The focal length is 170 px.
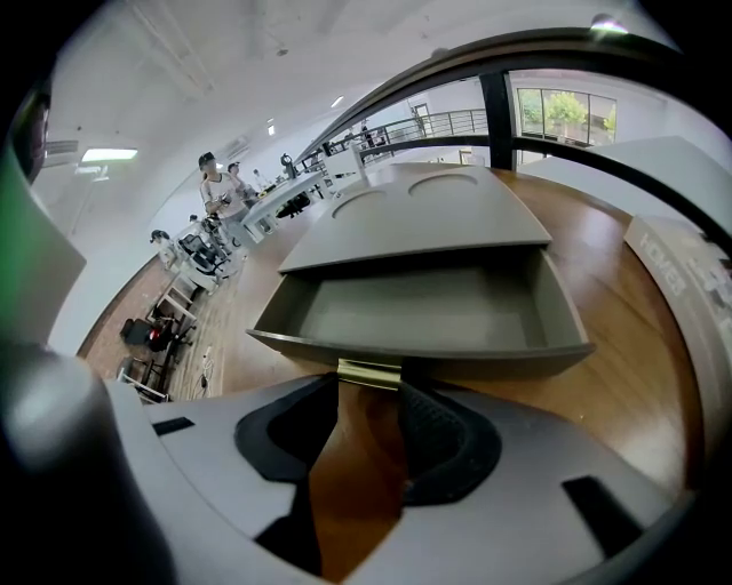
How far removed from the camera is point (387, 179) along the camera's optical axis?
421 mm

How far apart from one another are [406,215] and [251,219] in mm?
1566

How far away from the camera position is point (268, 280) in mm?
298

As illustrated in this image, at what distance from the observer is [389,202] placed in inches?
7.32

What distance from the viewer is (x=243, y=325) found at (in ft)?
0.783

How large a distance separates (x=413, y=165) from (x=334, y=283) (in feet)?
1.623

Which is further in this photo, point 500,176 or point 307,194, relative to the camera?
point 307,194

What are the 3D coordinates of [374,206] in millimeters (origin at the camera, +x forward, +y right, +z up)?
(194, 8, 103)

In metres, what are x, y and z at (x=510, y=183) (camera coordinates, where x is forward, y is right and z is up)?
(0.217, 0.246, 0.188)

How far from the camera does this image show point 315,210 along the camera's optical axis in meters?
0.469

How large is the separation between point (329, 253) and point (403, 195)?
0.112 metres

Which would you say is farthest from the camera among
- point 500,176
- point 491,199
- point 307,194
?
point 307,194

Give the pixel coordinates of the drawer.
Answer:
[423,307]

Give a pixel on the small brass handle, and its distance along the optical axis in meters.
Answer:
(370, 371), 0.083 meters

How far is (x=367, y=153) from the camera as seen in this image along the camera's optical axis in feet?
2.531

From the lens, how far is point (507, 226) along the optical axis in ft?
0.318

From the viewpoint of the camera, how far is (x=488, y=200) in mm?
123

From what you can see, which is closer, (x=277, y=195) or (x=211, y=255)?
(x=277, y=195)

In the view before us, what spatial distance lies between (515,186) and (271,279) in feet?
1.504
